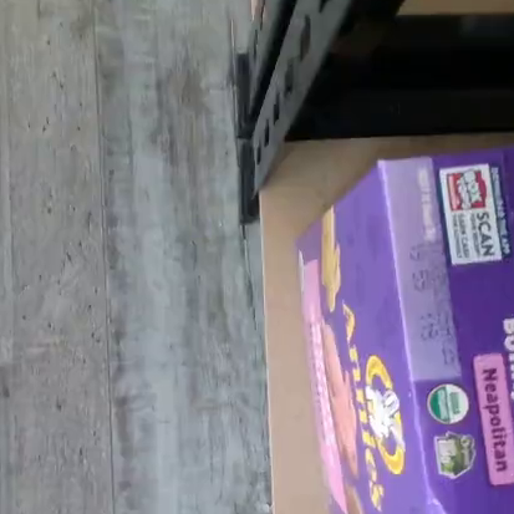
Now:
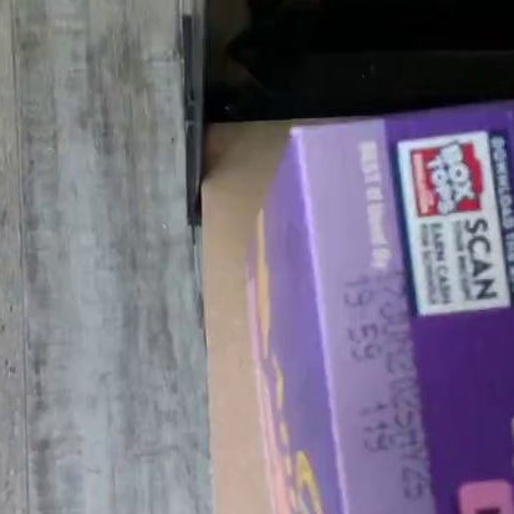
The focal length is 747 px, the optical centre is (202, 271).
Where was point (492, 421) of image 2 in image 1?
[492, 321]
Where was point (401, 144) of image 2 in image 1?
[441, 171]
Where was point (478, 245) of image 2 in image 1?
[484, 226]
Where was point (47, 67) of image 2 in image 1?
[124, 94]
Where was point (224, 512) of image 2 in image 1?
[279, 446]
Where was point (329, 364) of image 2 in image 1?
[401, 292]
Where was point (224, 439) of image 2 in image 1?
[279, 390]
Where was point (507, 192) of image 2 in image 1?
[499, 197]
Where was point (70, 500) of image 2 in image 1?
[145, 445]
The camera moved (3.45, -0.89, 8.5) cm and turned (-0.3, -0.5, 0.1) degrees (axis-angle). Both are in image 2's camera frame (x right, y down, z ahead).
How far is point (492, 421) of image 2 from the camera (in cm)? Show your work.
In image 1: (492, 321)
Lens distortion: small
With the camera's turn undone = (492, 321) rotated by (0.3, 0.5, -0.1) degrees = (500, 317)
Shift in y = 317 - 421 = -104 px
Pixels from centre = 317 - 271 = 46 px
Depth = (focal length · move down - pixels from centre · move ahead) / shift = (747 · (-0.89) - 46 · 8.5) / (-104) = (-664.83 - 391) / (-104) = -1055.83 / (-104) = 10.2 cm
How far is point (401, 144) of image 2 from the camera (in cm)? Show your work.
In image 1: (441, 171)
Lens distortion: small
With the camera's turn undone = (441, 171) rotated by (0.3, 0.5, -0.1) degrees = (448, 166)
Shift in x = 448 - 401 = 47 px
Pixels from centre = 448 - 202 = 246 px
Depth = (focal length · move right - pixels from centre · move ahead) / shift = (747 · 3.45 - 246 · 8.5) / 47 = (2577.15 - 2091) / 47 = 486.15 / 47 = 10.3 cm
